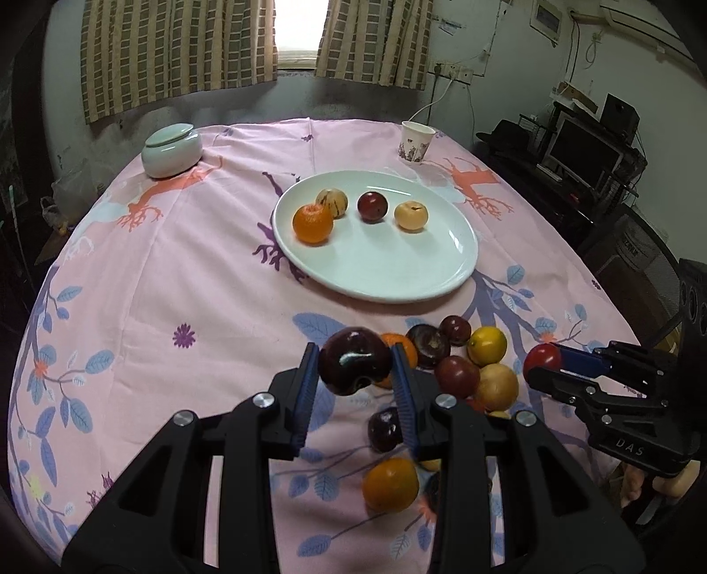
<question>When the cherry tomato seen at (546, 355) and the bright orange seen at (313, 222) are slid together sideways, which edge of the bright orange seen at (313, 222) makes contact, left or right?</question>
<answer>right</answer>
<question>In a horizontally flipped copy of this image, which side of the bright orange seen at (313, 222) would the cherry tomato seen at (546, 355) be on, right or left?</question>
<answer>left</answer>
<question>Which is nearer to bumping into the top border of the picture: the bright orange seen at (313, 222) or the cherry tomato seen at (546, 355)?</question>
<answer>the bright orange</answer>
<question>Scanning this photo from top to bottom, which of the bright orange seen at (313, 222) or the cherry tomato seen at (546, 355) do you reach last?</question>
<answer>the cherry tomato</answer>
